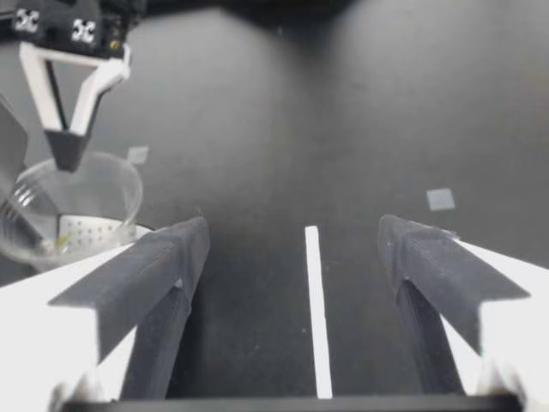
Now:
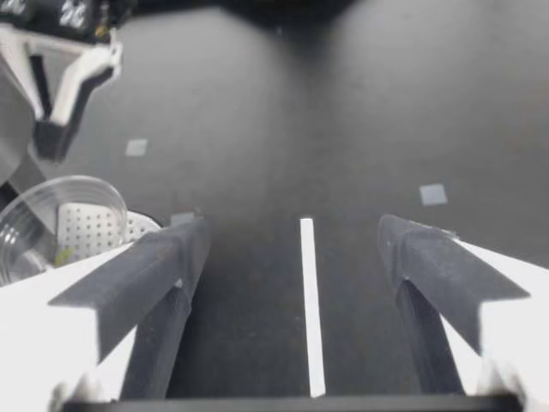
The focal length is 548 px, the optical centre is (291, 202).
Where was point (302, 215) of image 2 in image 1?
[306, 222]
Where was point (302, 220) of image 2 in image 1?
[307, 227]
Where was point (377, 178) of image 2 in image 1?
[381, 183]
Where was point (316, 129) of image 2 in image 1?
[319, 132]
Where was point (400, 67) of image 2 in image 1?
[403, 67]
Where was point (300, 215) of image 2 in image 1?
[304, 222]
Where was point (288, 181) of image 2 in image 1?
[292, 187]
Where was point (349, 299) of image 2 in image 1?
[355, 307]
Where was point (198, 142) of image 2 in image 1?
[200, 147]
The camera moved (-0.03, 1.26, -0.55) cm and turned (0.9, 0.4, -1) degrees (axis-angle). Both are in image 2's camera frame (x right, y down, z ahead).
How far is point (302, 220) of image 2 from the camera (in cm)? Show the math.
Same point in image 1: (307, 227)
Lens distortion: small
Without the rotation = (307, 227) rotated by (-0.9, -0.4, 1) degrees = (303, 236)
Shift in y = 236 - 220 = 16 px
Pixels from centre = 236 - 202 = 34 px
Depth = (focal length × move down - pixels from centre × move ahead) / shift = (548 × 1.26 - 34 × (-0.55)) / 16 = (690.48 - (-18.7)) / 16 = 709.18 / 16 = 44.3 cm
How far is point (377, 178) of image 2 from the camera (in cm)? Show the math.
Same point in image 1: (381, 183)
Lens distortion: small
Without the rotation = (381, 183) rotated by (-0.9, -0.4, 1) degrees = (377, 193)
Shift in y = 193 - 178 = 15 px
Pixels from centre = 193 - 202 = -9 px
Depth = (focal length × move down - pixels from centre × move ahead) / shift = (548 × 1.26 - (-9) × (-0.55)) / 15 = (690.48 - 4.95) / 15 = 685.53 / 15 = 45.7 cm
